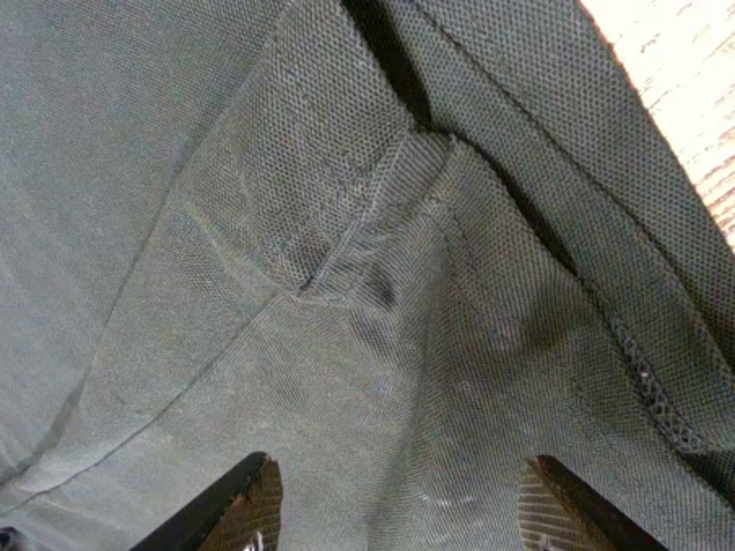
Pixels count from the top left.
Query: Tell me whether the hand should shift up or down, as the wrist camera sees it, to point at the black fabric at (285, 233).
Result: up
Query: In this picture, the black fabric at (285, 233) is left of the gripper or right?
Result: left
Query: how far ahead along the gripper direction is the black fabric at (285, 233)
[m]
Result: 0.049
